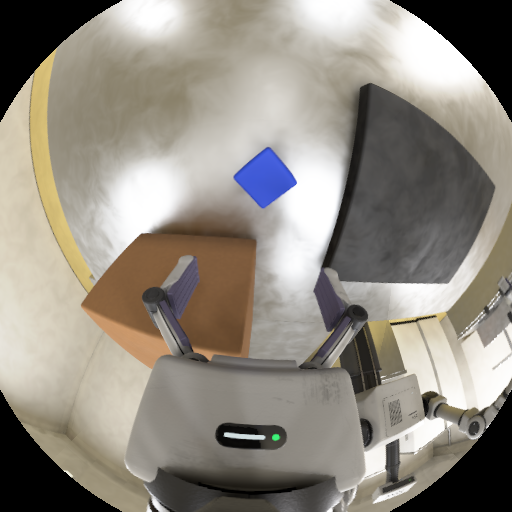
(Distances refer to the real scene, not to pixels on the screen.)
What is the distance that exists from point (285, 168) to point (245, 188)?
0.153 ft

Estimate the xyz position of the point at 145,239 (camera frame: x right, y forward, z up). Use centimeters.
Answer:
(-19.1, 25.8, 2.8)

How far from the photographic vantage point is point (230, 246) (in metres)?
0.250

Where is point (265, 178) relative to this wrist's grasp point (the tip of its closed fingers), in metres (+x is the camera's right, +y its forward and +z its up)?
(0.008, 0.029, 0.093)

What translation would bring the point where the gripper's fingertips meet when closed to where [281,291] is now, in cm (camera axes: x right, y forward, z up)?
(4.9, 20.5, -5.6)

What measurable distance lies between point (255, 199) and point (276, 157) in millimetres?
51

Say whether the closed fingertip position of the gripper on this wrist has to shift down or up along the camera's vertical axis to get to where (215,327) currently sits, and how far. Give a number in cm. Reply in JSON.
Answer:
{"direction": "down", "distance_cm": 5.1}

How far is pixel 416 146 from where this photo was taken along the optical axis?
122 millimetres

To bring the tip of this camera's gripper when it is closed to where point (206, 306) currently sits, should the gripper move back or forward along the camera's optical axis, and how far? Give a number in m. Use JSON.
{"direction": "forward", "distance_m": 0.030}

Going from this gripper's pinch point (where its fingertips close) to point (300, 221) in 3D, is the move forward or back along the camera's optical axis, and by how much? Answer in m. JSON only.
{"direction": "forward", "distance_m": 0.109}

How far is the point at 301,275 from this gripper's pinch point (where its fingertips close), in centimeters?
19.3

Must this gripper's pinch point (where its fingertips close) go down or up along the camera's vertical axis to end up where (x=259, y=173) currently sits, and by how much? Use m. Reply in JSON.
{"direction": "up", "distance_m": 0.098}

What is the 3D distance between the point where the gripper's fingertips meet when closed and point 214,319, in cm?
6.5

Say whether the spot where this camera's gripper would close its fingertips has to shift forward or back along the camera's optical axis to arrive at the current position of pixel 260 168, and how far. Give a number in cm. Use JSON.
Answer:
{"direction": "forward", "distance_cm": 2.3}

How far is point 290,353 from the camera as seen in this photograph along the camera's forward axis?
59.9 cm

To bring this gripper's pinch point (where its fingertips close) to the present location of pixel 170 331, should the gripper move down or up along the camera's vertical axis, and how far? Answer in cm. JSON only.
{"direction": "down", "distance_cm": 2.1}

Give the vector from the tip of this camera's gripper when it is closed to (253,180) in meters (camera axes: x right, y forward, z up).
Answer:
(-0.004, 0.031, 0.092)

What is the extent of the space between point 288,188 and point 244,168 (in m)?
0.050

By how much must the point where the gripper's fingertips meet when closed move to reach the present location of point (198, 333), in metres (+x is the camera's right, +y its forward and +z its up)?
(-0.054, 0.006, -0.056)

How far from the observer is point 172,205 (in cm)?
24.2
